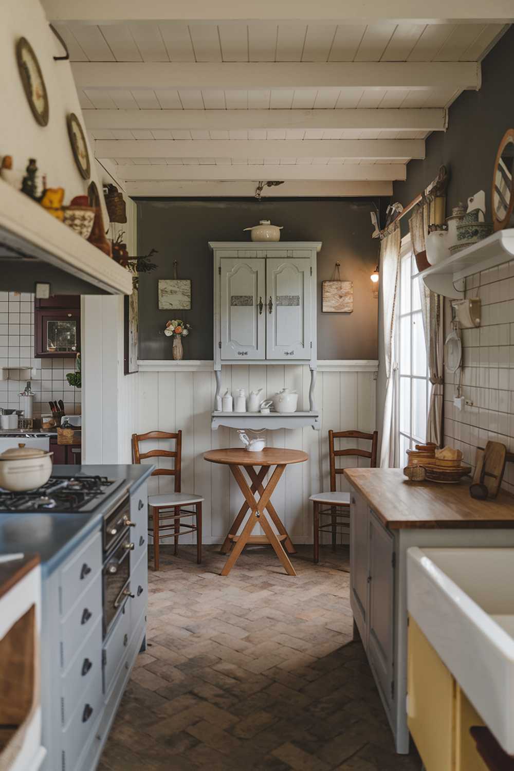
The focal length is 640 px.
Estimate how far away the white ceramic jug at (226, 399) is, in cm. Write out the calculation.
Opposite edges: (227, 389), (227, 412)
Physical span ≈ 18.2 cm
Span in pixels = 412 - 389 = 23 px
Distance = focal length × physical span / span in pixels = 640 × 18.2 / 23 = 506.4 cm
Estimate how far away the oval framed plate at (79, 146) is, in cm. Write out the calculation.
Opposite edges: (70, 112), (87, 180)
Physical span ≈ 28.4 cm
Span in pixels = √((87 - 70)² + (180 - 112)²) = 70 px
Distance = focal length × physical span / span in pixels = 640 × 28.4 / 70 = 259.7 cm
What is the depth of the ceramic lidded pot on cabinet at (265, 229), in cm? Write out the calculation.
Opposite edges: (243, 230), (281, 230)
Physical span ≈ 30.1 cm
Span in pixels = 281 - 243 = 38 px
Distance = focal length × physical span / span in pixels = 640 × 30.1 / 38 = 506.9 cm
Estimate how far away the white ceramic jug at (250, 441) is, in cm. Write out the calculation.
Opposite edges: (238, 438), (265, 445)
Physical span ≈ 21.4 cm
Span in pixels = √((265 - 238)² + (445 - 438)²) = 28 px
Distance = focal length × physical span / span in pixels = 640 × 21.4 / 28 = 489.1 cm
